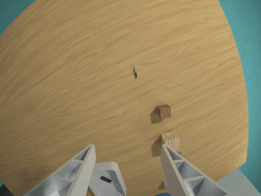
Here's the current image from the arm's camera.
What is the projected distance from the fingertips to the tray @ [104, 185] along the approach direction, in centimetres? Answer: ~25 centimetres
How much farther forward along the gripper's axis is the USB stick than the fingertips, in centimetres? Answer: ~24 centimetres
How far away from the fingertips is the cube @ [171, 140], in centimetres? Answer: ~26 centimetres
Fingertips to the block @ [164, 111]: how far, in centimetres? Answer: ~24 centimetres
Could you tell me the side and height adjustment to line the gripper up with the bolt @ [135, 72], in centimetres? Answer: right by 2 centimetres, up by 6 centimetres
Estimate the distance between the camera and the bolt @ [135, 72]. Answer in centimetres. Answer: ~32 centimetres
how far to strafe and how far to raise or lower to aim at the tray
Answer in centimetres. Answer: left by 9 centimetres, down by 35 centimetres
